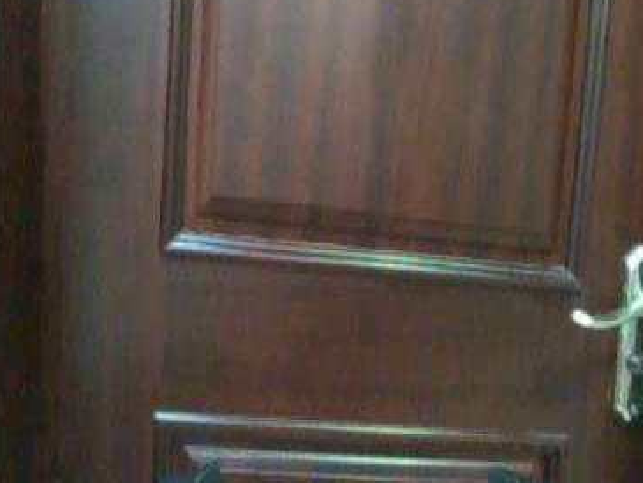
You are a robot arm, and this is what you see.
Prompt: what depth is point x=356, y=134 at
Response: Looks like 0.586 meters.

Prompt: Need depth of point x=578, y=108 from the camera.
Response: Maybe 0.609 meters.

Prompt: How far from the camera would you say point x=85, y=180 is?
Response: Estimated at 0.556 meters.

Prompt: depth from camera for point x=154, y=381
Response: Approximately 0.570 meters.

